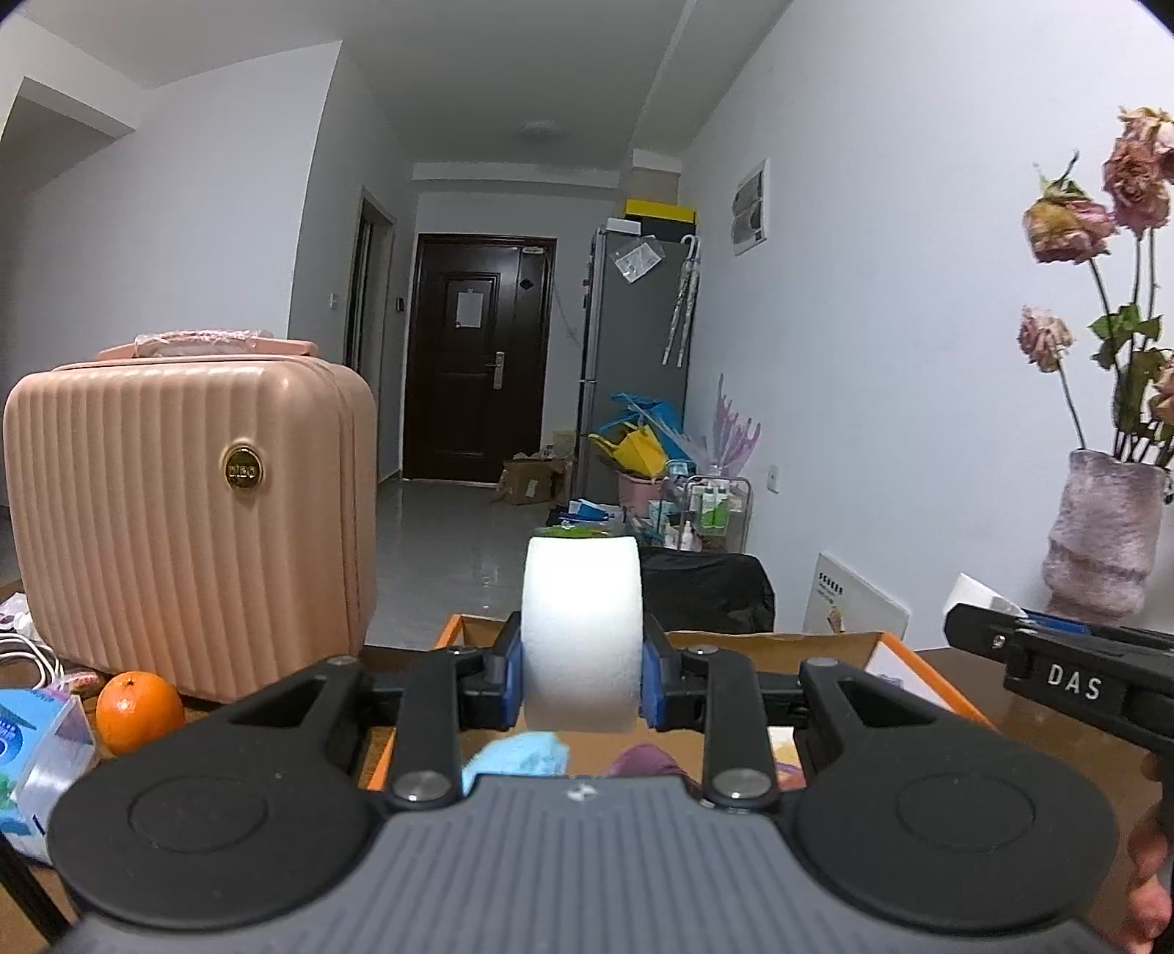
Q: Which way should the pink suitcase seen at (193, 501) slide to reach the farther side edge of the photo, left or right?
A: right
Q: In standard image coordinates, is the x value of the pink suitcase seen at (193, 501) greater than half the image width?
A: no
